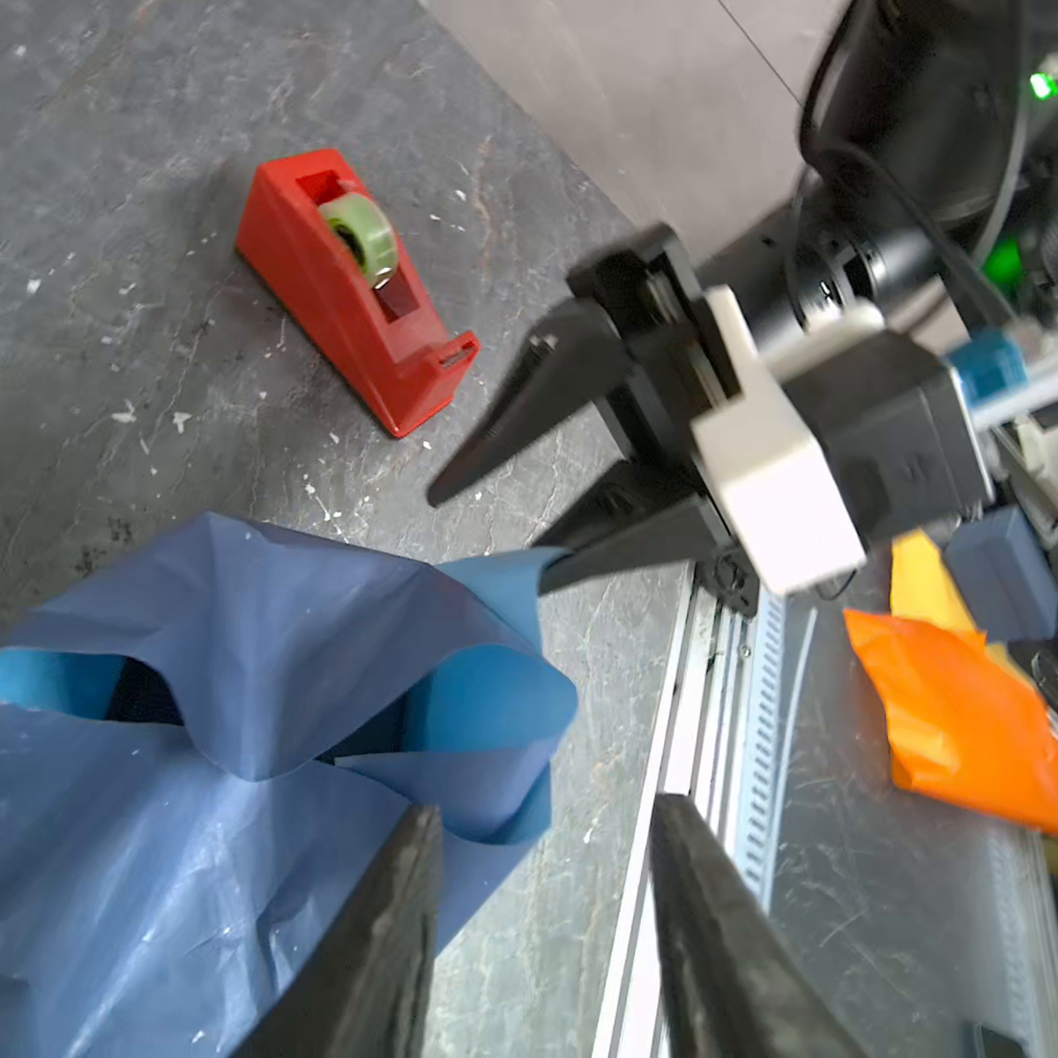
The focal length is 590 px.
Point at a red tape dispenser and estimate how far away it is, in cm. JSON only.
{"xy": [343, 301], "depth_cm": 34.4}
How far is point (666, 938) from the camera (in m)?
0.085
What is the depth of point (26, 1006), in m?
0.114
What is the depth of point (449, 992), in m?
0.290
